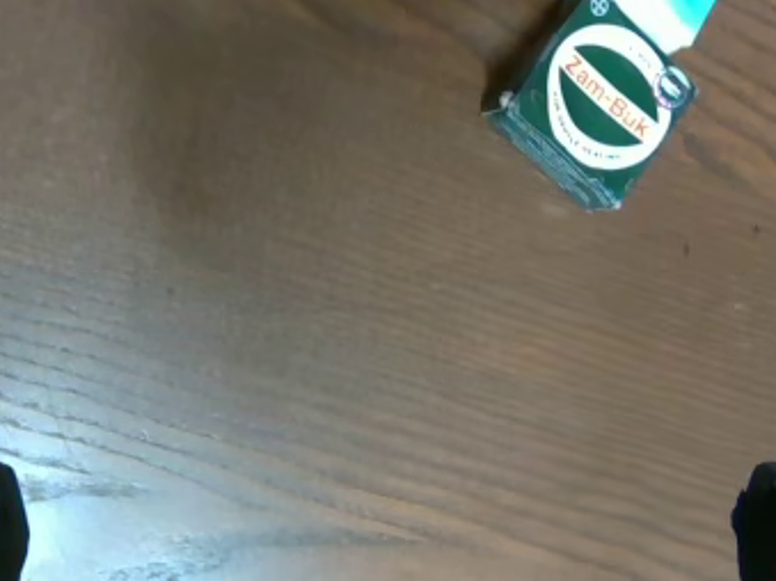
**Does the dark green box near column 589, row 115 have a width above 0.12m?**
No

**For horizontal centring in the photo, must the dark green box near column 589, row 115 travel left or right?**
Left

